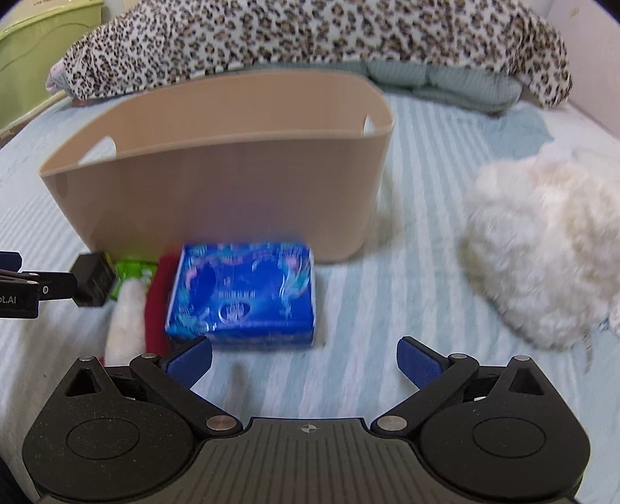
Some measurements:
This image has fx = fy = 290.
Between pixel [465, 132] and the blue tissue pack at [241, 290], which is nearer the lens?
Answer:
the blue tissue pack at [241, 290]
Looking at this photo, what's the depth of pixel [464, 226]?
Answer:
26.8 centimetres
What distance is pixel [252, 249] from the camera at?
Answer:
19.8 centimetres
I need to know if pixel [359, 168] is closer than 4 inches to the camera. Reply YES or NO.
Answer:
NO
